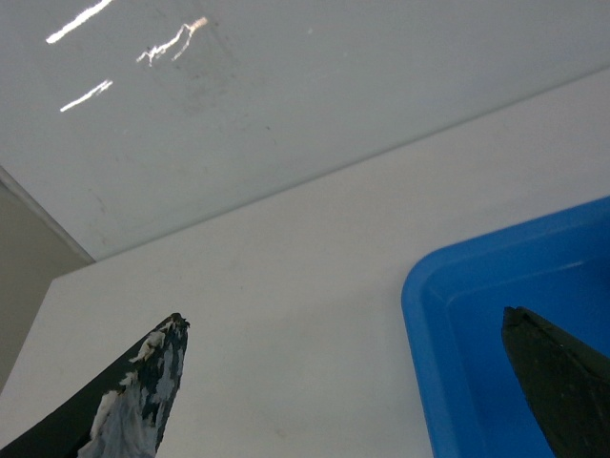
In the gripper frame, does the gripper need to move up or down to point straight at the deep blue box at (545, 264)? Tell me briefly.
Move down.
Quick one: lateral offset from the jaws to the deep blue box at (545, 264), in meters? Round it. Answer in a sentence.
Laterally, the deep blue box at (545, 264) lies away from the gripper tips by 0.14 m to the right.
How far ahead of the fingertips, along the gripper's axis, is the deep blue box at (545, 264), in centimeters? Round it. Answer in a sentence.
Measured along the approach axis, the fingertips are short of the deep blue box at (545, 264) by 12 cm.
